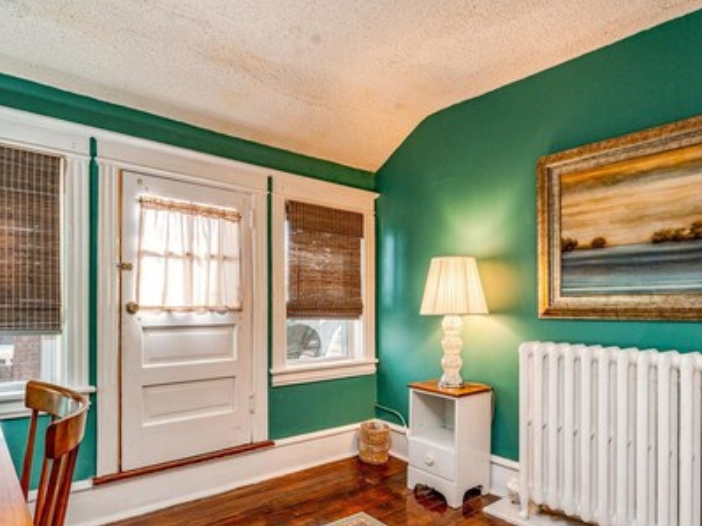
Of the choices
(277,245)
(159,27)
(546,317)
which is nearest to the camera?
(159,27)

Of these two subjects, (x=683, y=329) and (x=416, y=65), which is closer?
(x=683, y=329)

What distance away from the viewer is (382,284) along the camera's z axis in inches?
148

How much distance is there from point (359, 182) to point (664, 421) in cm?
251

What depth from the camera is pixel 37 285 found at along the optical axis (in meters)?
2.23

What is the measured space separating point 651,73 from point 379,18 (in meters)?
1.33

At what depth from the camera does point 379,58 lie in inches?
106

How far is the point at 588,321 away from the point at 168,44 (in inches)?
99.9

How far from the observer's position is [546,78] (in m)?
2.88

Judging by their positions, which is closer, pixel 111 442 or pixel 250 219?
pixel 111 442

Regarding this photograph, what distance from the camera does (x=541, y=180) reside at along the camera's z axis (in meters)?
2.80

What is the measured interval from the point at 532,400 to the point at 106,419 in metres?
2.27

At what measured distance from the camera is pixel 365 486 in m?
2.90

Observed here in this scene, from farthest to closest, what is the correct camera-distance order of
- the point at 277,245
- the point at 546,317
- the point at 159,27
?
1. the point at 277,245
2. the point at 546,317
3. the point at 159,27

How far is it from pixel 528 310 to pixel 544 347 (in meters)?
0.35

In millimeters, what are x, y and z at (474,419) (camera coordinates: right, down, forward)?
(706, 928, 2773)

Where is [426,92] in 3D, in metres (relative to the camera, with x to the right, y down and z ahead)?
(0.45, -1.04, 3.13)

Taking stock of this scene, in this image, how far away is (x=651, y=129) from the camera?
2433mm

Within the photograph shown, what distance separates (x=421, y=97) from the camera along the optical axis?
3.20 meters

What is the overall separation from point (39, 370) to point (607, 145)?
311 cm

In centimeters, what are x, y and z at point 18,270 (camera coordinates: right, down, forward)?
(-164, 4, 218)

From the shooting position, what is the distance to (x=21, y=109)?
229 centimetres

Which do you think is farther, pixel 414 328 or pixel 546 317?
pixel 414 328
